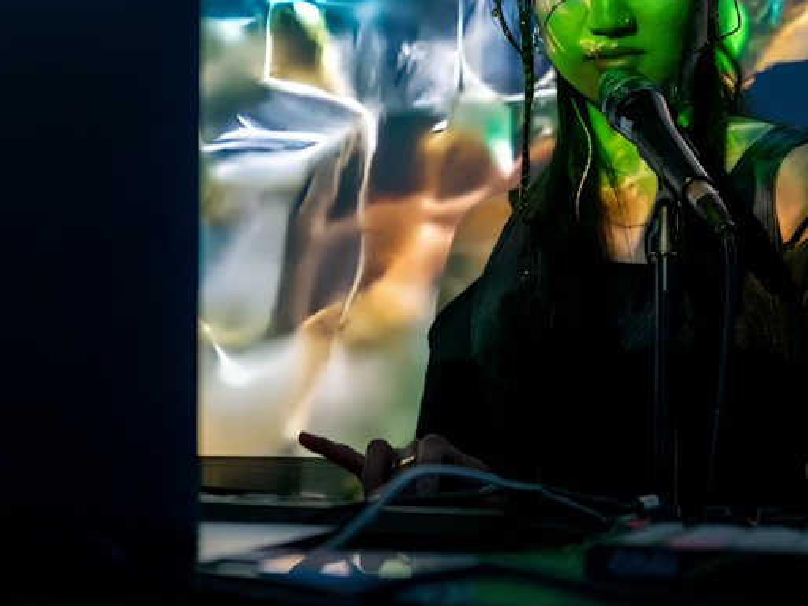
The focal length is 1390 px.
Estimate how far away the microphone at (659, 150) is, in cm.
89.5
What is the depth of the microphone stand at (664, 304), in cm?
93.6
